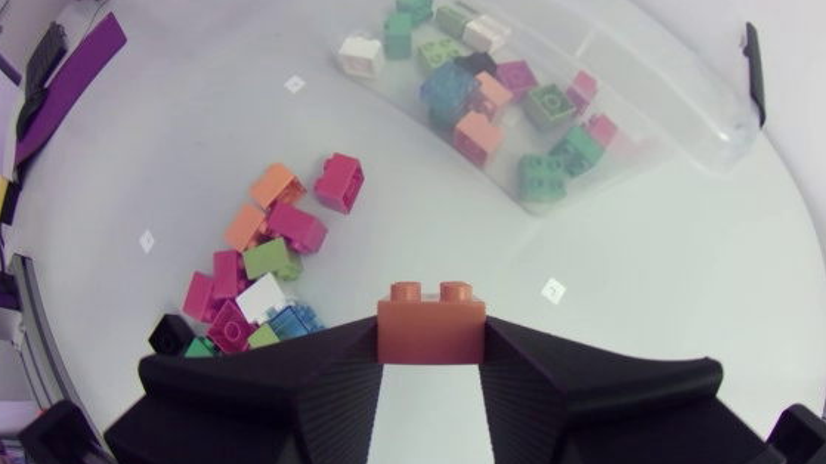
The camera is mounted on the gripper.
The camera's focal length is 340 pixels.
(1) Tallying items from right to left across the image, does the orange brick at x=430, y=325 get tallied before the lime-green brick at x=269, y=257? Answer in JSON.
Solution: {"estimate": "yes"}
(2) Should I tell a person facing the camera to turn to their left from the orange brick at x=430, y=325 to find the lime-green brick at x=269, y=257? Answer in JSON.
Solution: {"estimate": "no"}
